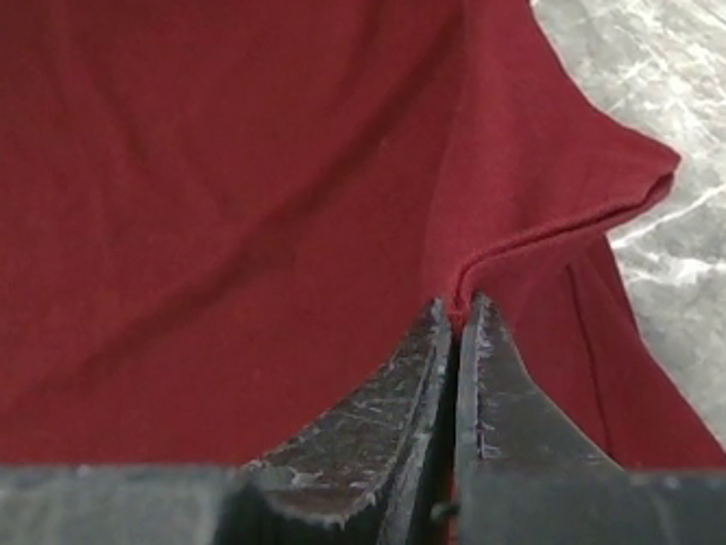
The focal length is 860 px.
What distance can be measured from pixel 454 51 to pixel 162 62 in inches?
5.86

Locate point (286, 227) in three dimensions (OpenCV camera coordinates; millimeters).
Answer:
(-35, -22, 415)

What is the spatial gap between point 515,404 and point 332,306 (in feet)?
1.011

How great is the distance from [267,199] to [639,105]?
0.190 m

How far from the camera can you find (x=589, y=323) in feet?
1.161

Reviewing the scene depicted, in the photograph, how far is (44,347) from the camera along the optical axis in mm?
417

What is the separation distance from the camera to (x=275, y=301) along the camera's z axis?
0.407 m

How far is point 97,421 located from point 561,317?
8.29 inches

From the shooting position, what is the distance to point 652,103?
41.2 cm

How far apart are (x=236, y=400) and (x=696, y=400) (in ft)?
0.679

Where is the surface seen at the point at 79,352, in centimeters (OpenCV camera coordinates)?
(-12.6, 3.5, 41.4)

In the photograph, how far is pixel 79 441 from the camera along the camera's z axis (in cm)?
40.4

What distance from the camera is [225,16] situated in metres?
0.451

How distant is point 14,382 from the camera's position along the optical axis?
0.416 meters

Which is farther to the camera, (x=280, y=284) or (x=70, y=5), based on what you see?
(x=70, y=5)

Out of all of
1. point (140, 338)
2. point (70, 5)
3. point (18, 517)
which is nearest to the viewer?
point (18, 517)

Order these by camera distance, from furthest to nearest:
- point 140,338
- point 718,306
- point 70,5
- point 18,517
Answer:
point 70,5 → point 140,338 → point 718,306 → point 18,517

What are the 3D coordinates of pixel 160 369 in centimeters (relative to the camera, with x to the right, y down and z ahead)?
(-8.9, 4.3, 40.6)

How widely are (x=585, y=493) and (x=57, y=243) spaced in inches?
16.75

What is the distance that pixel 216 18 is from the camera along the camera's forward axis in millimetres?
451

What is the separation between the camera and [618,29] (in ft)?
1.391

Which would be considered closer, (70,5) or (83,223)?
(83,223)

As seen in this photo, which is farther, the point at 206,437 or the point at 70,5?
the point at 70,5
